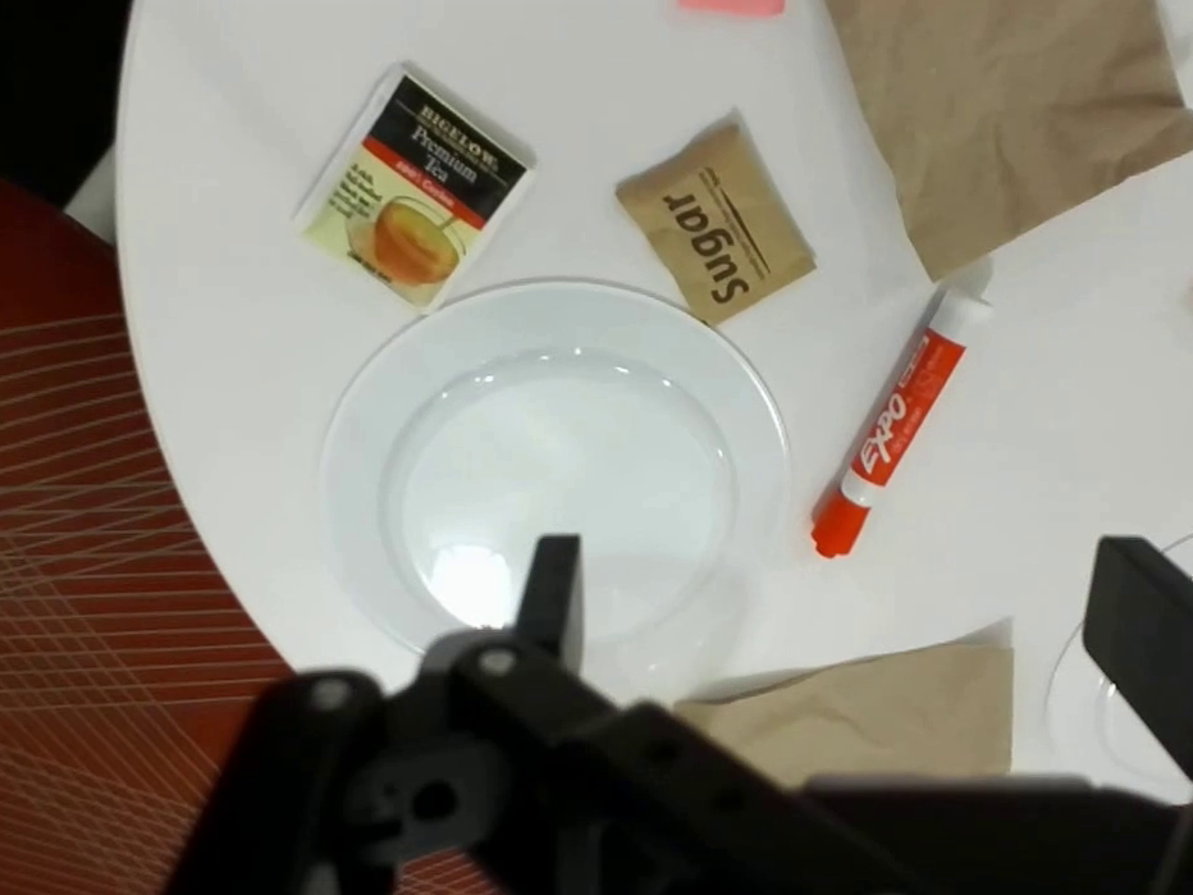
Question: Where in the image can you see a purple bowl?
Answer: I don't see any purple bowl in this image.

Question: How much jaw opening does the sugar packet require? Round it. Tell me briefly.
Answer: Edge to edge, the sugar packet spans 2 inches.

